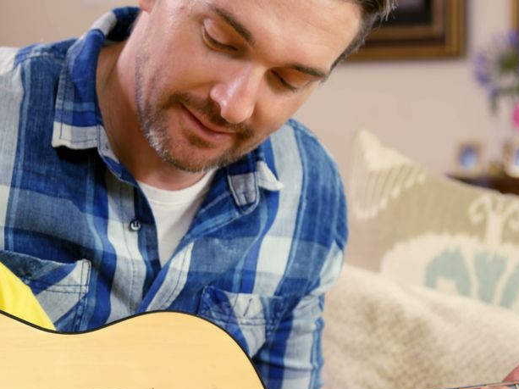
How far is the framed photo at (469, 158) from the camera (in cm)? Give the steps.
Edge pixels: (469, 140), (469, 175)
Physical size: about 12.7 cm
Size in pixels = 175 - 140 = 35 px
Focal length: about 890 px
Distance = focal length * physical size / size in pixels = 890 * 12.7 / 35 = 322.9 cm
